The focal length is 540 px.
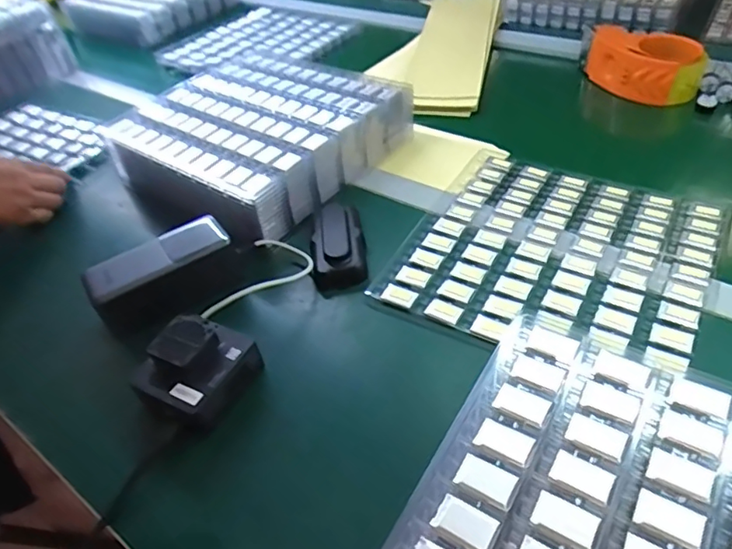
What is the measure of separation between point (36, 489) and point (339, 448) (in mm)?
536

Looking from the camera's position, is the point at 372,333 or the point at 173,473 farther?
the point at 372,333

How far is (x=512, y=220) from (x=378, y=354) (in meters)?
0.203

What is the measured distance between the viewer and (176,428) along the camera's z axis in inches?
15.48

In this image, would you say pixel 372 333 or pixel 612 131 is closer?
pixel 372 333

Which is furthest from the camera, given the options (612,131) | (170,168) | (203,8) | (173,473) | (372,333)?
(203,8)

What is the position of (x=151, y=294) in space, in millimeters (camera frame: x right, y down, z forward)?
(-192, 18, 482)

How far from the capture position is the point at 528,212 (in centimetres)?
54.5

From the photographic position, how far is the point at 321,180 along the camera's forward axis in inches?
22.76

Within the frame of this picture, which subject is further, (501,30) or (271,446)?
(501,30)

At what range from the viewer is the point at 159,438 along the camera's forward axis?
392 millimetres

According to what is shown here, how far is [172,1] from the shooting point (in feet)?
3.311

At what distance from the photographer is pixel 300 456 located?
1.323ft

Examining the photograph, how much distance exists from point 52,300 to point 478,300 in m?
0.397

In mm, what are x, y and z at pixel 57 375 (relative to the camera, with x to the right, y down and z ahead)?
(-284, 93, 496)

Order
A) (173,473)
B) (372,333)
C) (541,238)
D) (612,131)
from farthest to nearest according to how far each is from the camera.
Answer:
1. (612,131)
2. (541,238)
3. (372,333)
4. (173,473)

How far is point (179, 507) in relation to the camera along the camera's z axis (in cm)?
37.0

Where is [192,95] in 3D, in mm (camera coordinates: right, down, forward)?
(-211, -218, 654)

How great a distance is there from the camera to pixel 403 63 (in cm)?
83.0

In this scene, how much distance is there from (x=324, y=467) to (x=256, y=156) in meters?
0.315

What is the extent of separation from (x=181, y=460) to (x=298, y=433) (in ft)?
0.284

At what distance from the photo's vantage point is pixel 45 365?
1.633 feet

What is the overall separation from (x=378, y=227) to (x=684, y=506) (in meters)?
0.350
